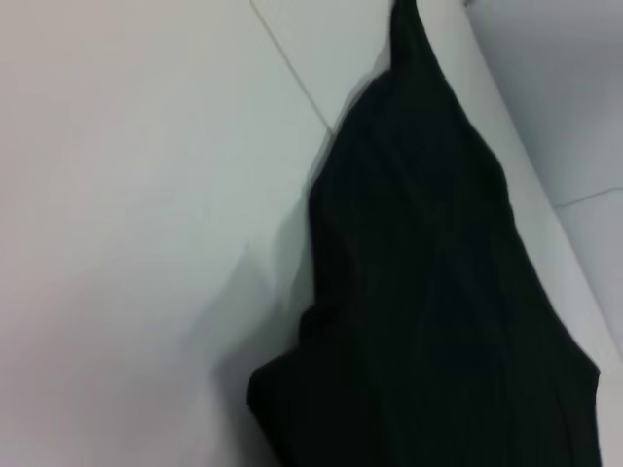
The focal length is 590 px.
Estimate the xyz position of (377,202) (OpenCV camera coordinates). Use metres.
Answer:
(0.043, -0.021, 0.349)

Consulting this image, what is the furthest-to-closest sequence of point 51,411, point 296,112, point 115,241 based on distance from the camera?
point 296,112 → point 115,241 → point 51,411

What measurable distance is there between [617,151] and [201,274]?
0.868 meters

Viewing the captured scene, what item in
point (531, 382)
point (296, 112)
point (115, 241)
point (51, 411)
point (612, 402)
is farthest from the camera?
point (612, 402)

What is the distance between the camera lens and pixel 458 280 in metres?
0.424

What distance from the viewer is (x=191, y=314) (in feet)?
0.618

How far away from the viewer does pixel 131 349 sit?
16.4cm

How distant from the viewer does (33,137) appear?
0.158 m

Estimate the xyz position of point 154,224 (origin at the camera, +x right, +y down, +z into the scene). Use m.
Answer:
(-0.047, -0.004, 0.186)

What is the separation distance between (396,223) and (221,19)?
163mm

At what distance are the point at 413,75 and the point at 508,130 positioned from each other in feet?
1.311

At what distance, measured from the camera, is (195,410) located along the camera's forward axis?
177 mm

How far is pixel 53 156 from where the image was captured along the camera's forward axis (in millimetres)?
162

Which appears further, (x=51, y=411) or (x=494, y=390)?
(x=494, y=390)

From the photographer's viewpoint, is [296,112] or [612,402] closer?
[296,112]

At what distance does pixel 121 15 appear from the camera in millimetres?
206

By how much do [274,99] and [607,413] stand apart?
27.41 inches

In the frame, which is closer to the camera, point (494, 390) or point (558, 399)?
point (494, 390)

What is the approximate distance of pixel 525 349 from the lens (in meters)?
0.513

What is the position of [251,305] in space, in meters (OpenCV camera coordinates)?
(-0.019, 0.025, 0.216)

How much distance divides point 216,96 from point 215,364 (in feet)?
0.358

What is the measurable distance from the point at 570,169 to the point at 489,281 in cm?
52.9

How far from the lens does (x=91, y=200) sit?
0.168 metres
